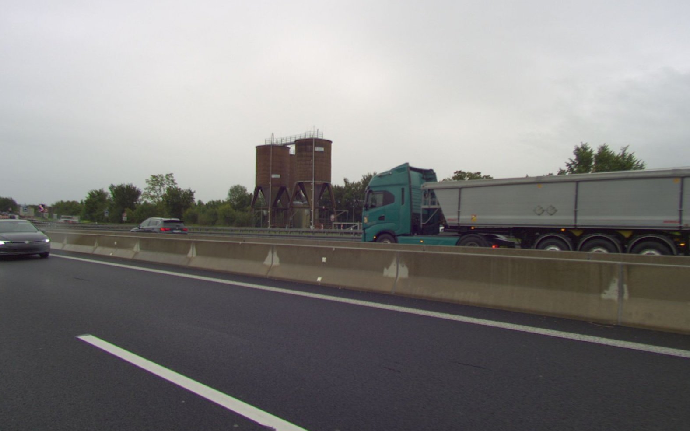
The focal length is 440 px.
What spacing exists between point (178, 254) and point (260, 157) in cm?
6684

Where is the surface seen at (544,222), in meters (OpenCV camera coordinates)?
(6.65, 0.24, 15.03)

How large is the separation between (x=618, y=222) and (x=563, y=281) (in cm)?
886

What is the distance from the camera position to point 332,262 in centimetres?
922

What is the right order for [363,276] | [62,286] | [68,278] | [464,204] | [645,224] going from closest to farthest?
[363,276], [62,286], [68,278], [645,224], [464,204]

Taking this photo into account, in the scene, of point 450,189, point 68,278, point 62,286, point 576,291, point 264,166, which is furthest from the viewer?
point 264,166

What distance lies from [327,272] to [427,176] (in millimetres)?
9752

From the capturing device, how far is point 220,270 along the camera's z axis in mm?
11376

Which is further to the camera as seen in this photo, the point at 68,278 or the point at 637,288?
the point at 68,278

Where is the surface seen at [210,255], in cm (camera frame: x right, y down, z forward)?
(-377, 108, 1197)

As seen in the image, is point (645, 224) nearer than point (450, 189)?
Yes

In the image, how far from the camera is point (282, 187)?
258ft

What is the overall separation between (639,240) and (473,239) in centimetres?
497

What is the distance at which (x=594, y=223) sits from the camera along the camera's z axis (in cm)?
1418

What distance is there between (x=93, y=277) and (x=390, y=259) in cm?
755

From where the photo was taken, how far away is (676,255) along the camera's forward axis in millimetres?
7830

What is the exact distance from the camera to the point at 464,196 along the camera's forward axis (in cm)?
1873

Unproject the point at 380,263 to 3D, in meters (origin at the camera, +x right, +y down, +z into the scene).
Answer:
(0.68, 0.89, 8.51)

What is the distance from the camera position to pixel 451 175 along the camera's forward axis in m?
17.1

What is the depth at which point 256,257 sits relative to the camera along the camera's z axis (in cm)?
1078

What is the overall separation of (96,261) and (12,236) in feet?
14.2

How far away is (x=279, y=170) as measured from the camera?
3080 inches
